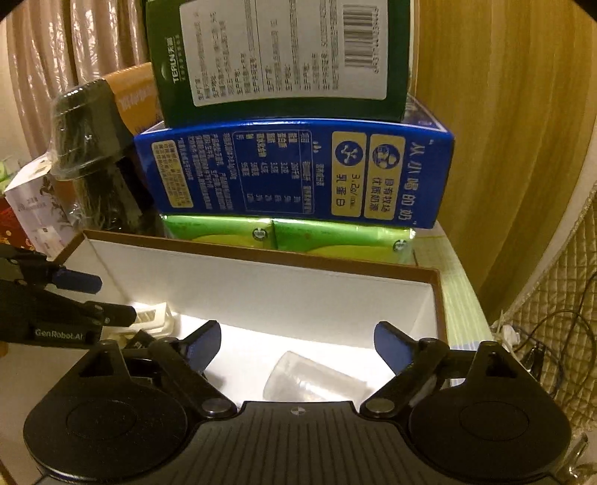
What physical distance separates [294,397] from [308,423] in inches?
7.51

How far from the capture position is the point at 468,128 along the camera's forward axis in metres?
0.355

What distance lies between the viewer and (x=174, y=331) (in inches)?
10.80

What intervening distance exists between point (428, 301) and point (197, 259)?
6.90 inches

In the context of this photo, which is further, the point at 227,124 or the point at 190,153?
the point at 190,153

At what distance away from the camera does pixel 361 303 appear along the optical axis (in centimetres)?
20.3

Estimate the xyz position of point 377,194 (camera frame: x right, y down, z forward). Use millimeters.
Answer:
(64, -52, 215)

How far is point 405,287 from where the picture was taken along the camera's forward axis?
0.591 ft

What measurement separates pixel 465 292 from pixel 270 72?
1.013ft

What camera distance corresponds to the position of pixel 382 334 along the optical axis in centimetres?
12.3

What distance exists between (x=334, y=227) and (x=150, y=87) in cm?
26.4

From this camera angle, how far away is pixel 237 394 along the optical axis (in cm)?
22.7

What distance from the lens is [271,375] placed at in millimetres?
238

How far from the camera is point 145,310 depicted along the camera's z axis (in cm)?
26.4

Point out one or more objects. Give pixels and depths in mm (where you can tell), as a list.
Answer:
- green carton (284, 56): 157 mm
- clear plastic cup (313, 381)
- clip (153, 317): 260 mm

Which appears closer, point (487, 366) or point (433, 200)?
point (487, 366)

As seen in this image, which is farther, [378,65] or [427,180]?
[427,180]

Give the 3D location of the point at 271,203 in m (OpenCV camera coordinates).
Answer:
(-0.023, -0.048, 0.241)
